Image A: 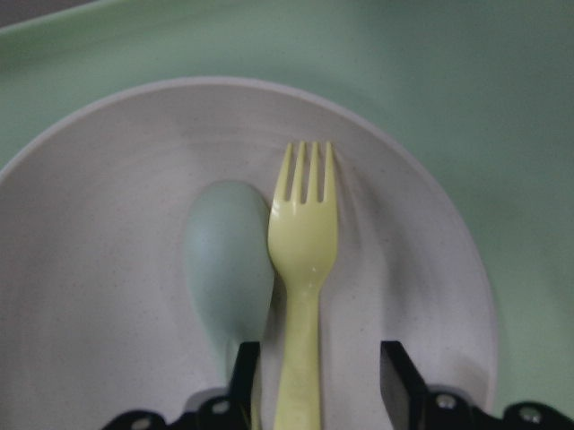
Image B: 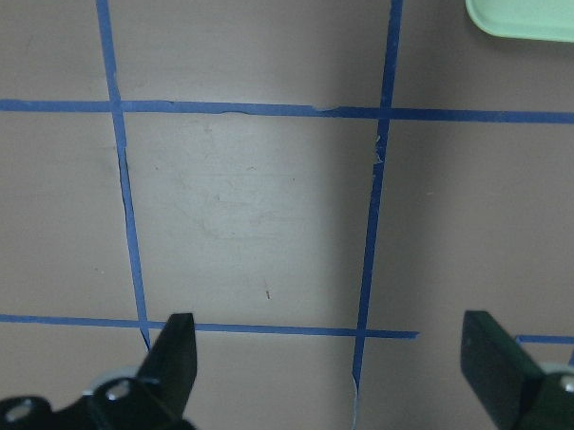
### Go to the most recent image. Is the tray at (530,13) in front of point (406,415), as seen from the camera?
yes

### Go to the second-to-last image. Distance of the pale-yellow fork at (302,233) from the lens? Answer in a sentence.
In camera coordinates, the pale-yellow fork at (302,233) has a depth of 152 millimeters.

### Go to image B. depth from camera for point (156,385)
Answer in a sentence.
The depth of point (156,385) is 109 millimeters.

